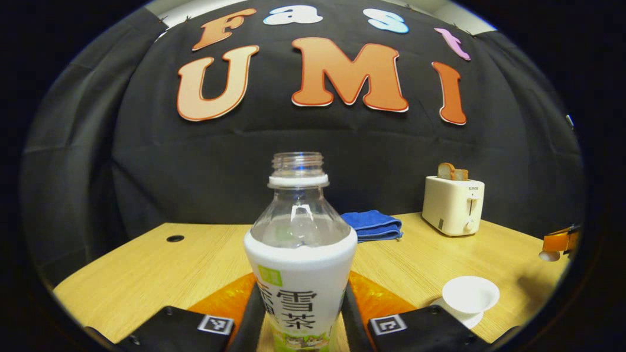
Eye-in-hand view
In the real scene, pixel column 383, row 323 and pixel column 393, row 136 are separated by 63.5 centimeters, point to point.
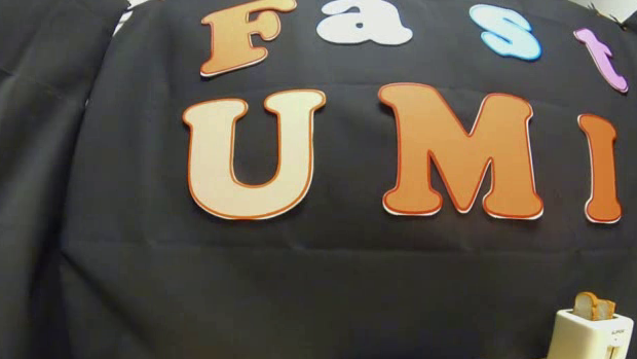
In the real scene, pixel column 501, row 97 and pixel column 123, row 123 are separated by 95.6 centimeters, point to point.
